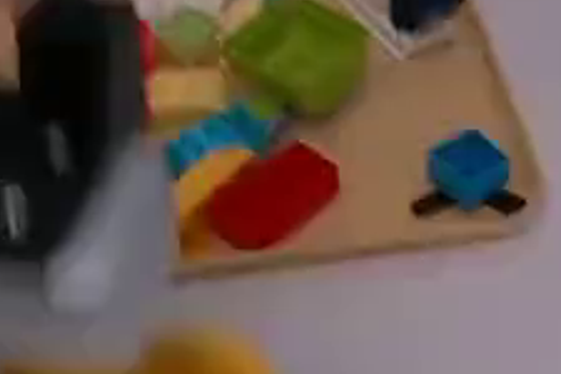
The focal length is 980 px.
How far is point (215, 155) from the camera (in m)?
0.514
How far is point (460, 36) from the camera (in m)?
0.616
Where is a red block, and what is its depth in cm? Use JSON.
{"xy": [275, 193], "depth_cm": 50.5}
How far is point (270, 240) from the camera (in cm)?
50.1
